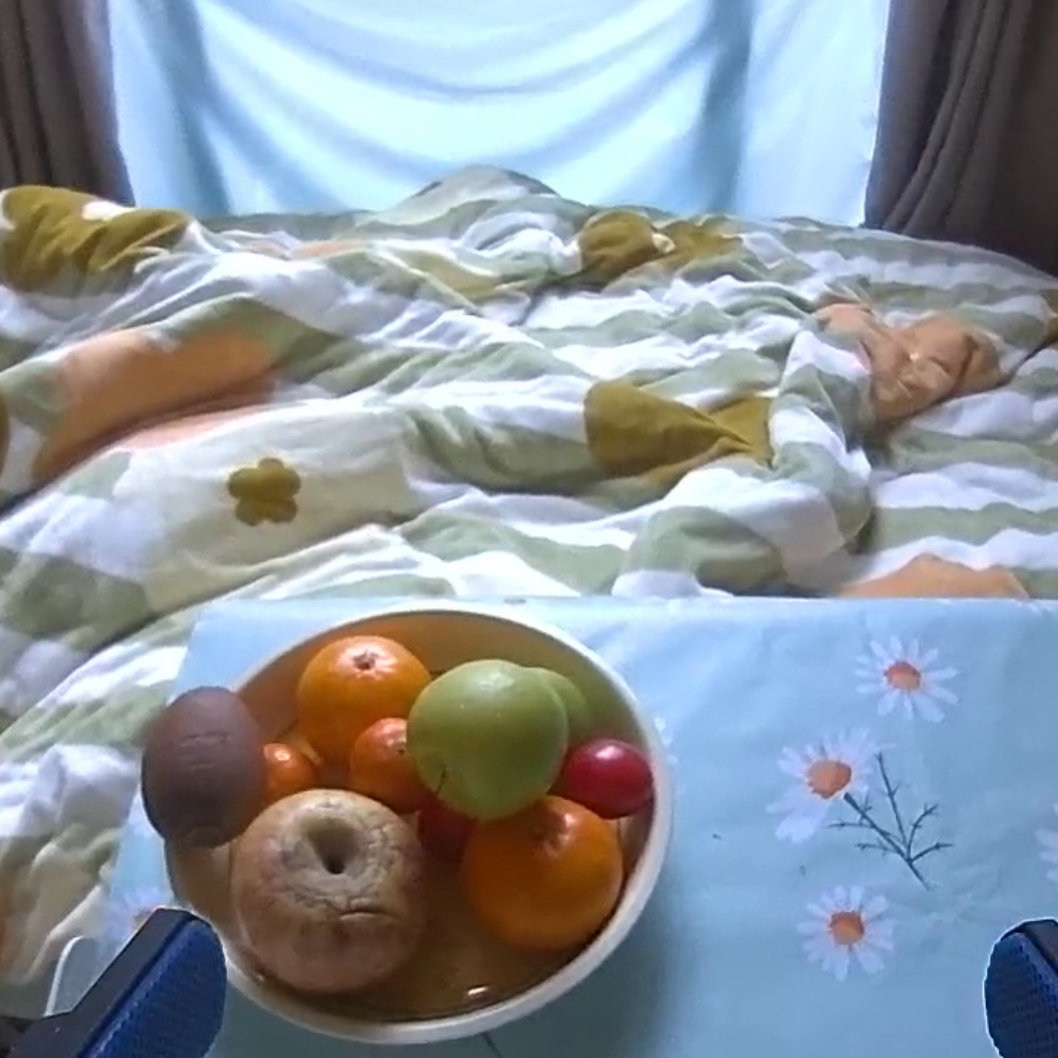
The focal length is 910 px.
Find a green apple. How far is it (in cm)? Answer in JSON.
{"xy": [488, 737], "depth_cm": 29.3}
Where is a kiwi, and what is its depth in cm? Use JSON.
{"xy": [201, 766], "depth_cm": 30.3}
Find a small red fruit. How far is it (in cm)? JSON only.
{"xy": [610, 778], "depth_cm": 33.3}
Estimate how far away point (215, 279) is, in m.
0.818
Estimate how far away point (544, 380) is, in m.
0.827
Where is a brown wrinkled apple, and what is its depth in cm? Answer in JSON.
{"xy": [326, 889], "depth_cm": 27.4}
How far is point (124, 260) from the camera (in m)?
0.840
